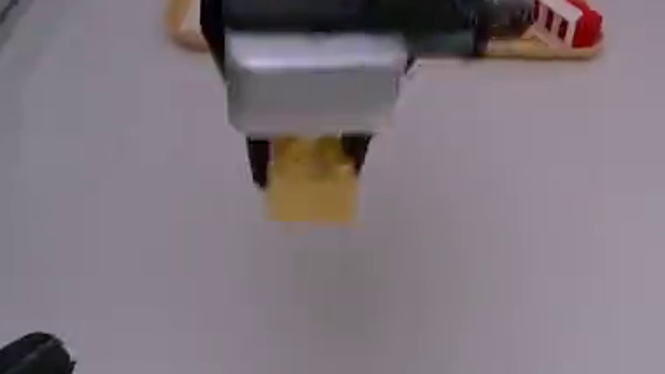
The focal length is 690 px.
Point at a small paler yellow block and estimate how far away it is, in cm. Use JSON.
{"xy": [313, 178], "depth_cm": 25.2}
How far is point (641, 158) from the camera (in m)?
0.51
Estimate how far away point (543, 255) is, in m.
0.43
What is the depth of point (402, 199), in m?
0.46
